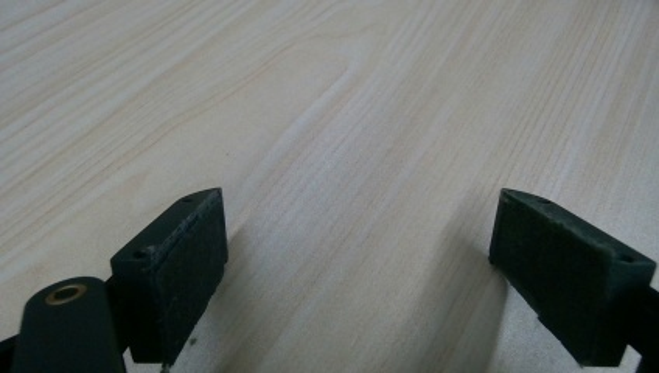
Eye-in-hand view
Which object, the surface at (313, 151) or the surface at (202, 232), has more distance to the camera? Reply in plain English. The surface at (313, 151) is further away.
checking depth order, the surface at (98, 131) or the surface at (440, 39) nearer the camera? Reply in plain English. The surface at (98, 131), by the look of it.
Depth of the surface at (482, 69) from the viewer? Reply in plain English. 5.6 inches, roughly.
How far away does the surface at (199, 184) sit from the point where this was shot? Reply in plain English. About 4.5 inches from the camera.
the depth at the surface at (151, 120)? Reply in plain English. It's 5.0 inches away.
